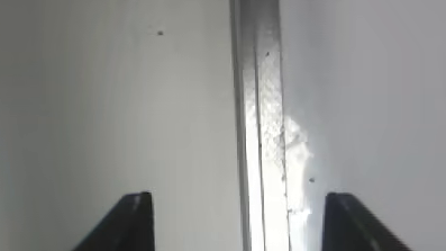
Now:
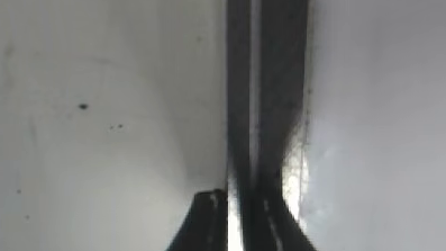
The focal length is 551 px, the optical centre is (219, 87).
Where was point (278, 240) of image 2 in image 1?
on the gripper
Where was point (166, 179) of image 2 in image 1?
[194, 64]
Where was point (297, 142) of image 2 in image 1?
[260, 34]
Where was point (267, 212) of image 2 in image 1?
on the gripper
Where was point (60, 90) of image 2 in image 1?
[141, 15]
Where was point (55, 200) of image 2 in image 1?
[136, 80]
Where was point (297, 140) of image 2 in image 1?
[260, 32]
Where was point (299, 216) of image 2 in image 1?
[265, 78]
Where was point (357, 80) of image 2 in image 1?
out of view
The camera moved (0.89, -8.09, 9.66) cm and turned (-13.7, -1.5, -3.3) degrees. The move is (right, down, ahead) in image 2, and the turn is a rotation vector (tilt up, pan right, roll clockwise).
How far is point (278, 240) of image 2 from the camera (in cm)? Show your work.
Match in image 1: it moves with the camera, so can't triangulate
Depth ≈ 9.5 cm
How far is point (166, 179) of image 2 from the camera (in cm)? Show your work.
Match in image 1: (194, 64)
Lens distortion: small
Without the rotation = (194, 64) rotated by (13.7, 1.5, 3.3) degrees = (213, -73)
Parallax in y = -73 - 179 = -252 px
Pixels from centre = -73 - 87 = -160 px
Depth = (focal length * move down - pixels from centre * move ahead) / parallax = (551 * (-8.09) - (-160) * 9.66) / (-252) = (-4457.59 - (-1545.6)) / (-252) = -2911.99 / (-252) = 11.6 cm
